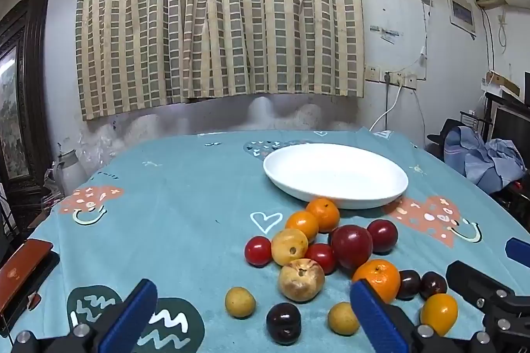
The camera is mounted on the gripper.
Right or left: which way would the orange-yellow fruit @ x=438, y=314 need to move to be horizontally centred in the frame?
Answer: Left.
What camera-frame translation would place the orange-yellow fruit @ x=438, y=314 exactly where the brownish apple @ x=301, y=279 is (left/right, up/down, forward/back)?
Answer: 112 mm to the left, 27 mm up, 59 mm forward.
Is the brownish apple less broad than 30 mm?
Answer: No.
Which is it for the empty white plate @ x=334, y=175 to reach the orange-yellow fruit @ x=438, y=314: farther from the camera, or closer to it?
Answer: Closer.
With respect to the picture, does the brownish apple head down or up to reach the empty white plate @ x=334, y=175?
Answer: Up.
